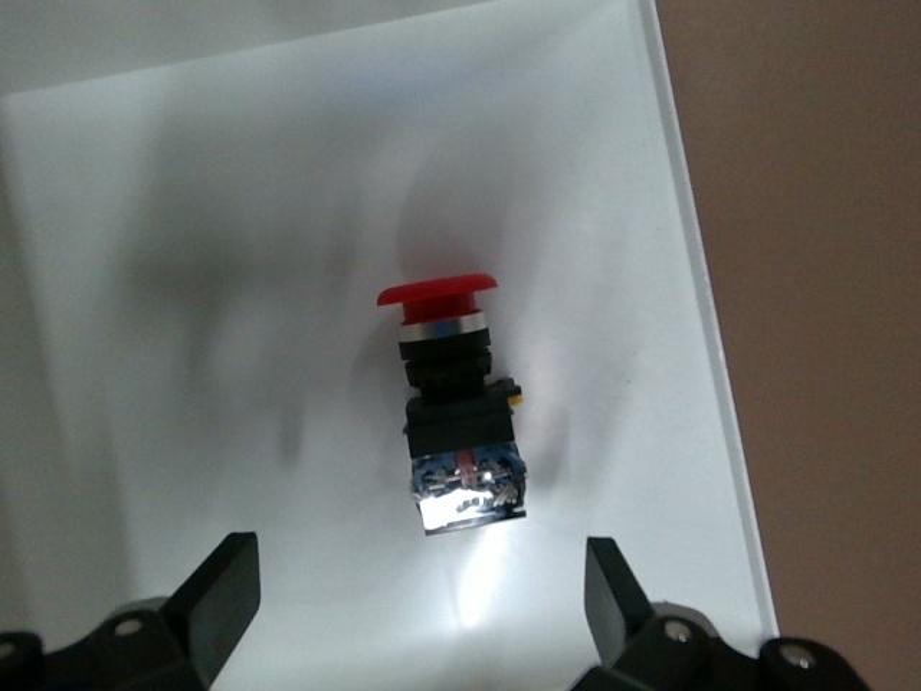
> how much further forward from fingertips to the button located at 454,419
Tell me briefly.
Around 1.2 cm forward.
> Is the pointing axis of your fingers within 2.2 cm of the button located at 454,419? True or false?
False
